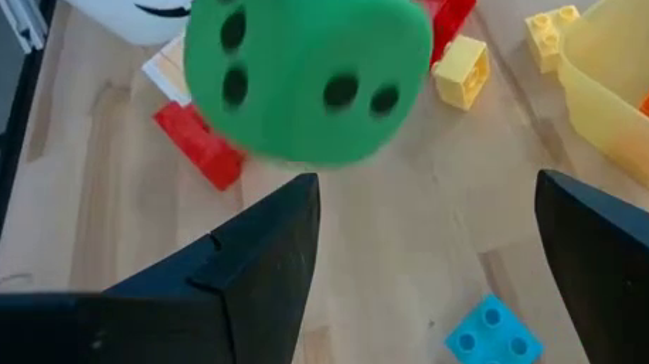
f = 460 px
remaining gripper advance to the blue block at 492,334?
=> 0.064 metres
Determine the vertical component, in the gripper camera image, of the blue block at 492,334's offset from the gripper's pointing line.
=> 0.108 metres down
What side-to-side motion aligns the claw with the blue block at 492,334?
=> 0.034 metres right
